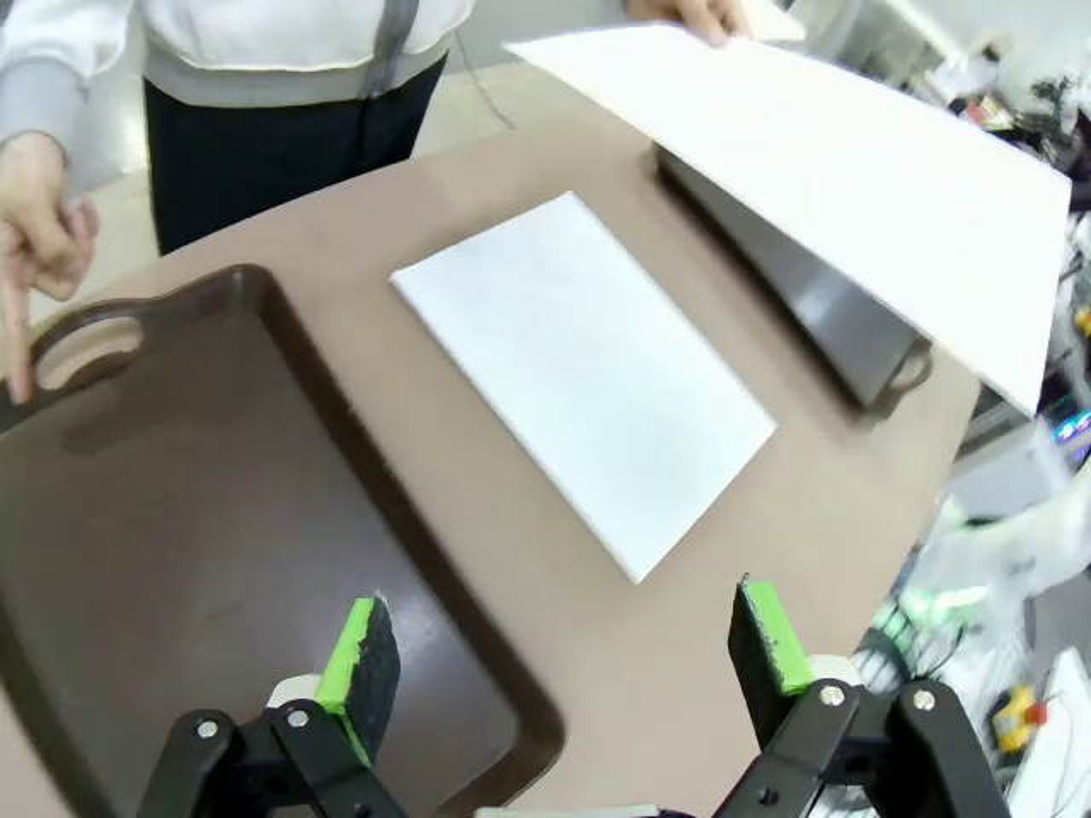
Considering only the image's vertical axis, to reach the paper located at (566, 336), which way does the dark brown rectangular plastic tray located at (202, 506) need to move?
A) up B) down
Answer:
A)
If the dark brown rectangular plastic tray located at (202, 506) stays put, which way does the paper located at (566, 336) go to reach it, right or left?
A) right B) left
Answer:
B)
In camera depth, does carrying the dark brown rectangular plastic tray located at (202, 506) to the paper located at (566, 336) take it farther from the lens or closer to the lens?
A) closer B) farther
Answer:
B)
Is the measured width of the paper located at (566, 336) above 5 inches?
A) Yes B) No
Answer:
A)
